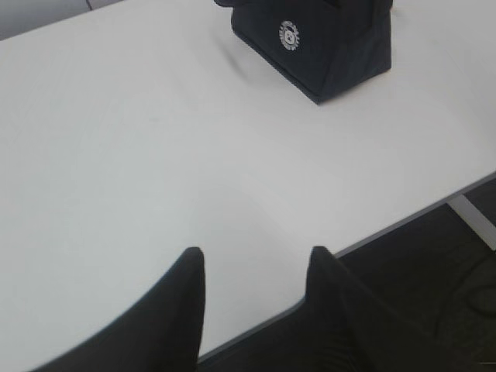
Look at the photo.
Q1. How much should the end effector move right or left, up or down, and forward or back to get to the bag at (317, 43)? A rough figure will do.
A1. right: 7 cm, up: 6 cm, forward: 36 cm

